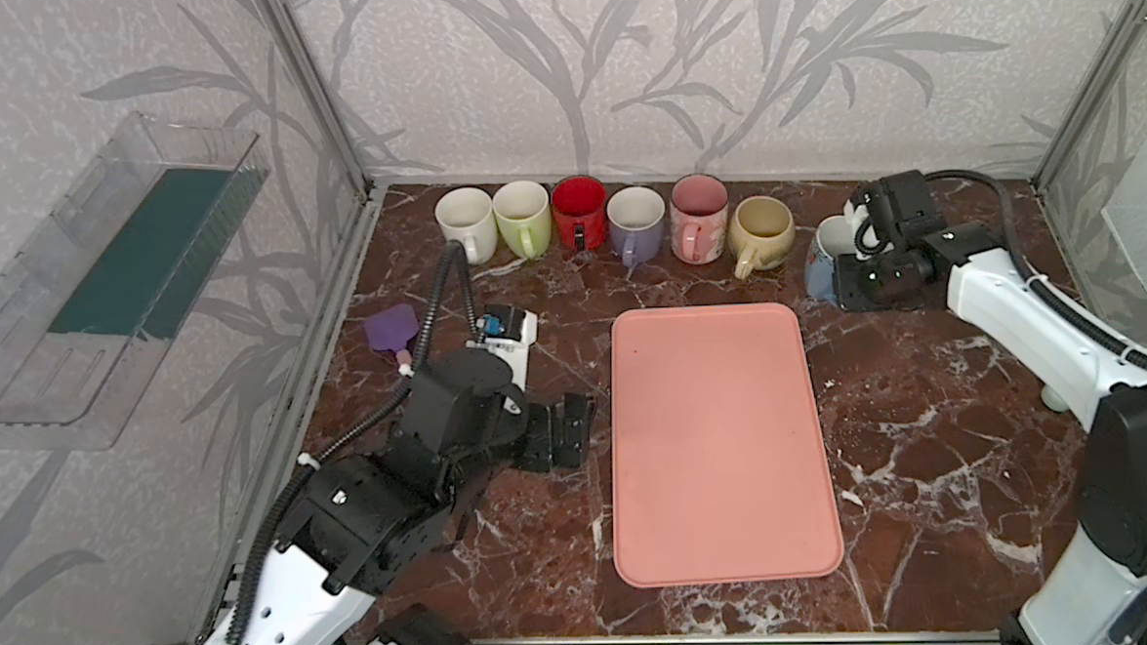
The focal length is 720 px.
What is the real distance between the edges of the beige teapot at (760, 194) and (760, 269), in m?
0.115
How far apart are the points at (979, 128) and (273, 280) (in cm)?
113.3
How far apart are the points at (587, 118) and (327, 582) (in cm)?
85.4
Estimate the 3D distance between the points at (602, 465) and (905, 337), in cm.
46.9
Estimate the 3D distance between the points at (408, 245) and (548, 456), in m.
0.641
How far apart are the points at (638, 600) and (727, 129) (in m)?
0.729
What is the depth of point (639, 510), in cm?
87.2
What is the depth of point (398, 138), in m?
1.212
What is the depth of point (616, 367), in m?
0.998
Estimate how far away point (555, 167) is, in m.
1.264
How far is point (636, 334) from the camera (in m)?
1.031
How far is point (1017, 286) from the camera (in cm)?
59.3
